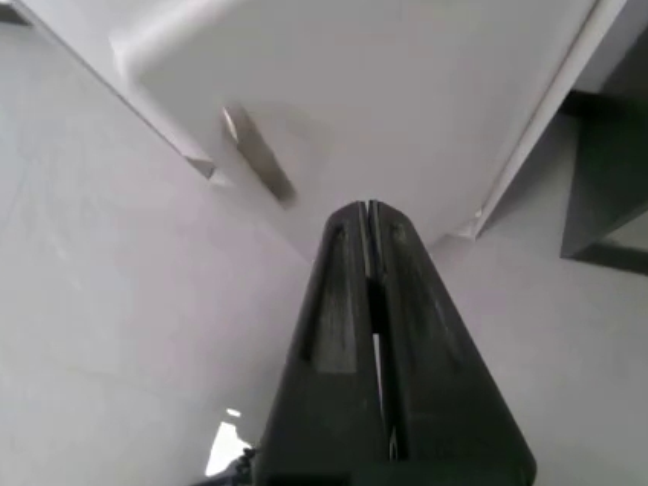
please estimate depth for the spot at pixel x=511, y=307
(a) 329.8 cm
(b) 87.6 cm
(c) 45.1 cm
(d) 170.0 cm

b

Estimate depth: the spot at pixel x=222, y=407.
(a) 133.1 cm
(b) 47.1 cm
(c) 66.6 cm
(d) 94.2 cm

d

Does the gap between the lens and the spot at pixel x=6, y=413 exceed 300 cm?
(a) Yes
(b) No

b

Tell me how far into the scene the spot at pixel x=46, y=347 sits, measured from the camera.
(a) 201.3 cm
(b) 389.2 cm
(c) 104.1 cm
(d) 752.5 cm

c

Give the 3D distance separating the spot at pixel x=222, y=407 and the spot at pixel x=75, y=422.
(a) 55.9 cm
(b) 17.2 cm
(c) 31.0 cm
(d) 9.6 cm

c

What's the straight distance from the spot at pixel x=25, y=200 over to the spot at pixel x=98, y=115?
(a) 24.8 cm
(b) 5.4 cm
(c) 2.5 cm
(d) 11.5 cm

a

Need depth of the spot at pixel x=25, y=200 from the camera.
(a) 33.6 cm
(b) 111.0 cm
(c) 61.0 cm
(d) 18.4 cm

b

